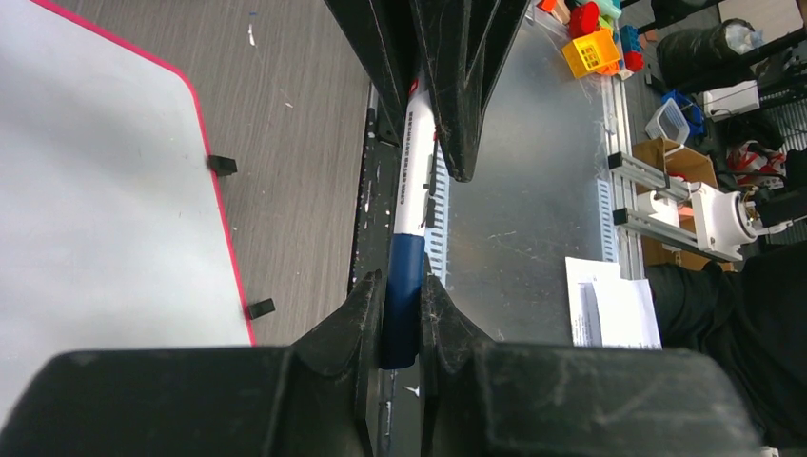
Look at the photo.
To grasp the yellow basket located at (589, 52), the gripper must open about 7 centimeters.
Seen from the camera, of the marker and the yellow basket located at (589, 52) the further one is the yellow basket.
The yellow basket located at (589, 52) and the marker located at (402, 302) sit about 84 centimeters from each other.
